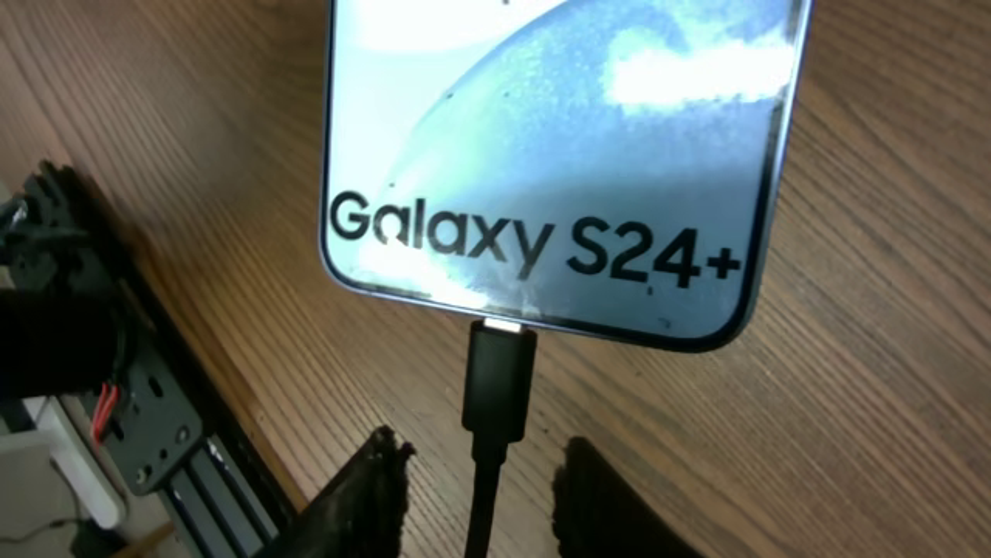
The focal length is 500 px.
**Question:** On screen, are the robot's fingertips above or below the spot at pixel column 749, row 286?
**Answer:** Below.

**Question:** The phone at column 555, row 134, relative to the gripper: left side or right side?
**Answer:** Right.

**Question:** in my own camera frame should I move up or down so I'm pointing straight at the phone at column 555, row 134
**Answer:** Up.

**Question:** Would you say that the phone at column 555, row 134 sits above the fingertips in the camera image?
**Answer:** Yes.

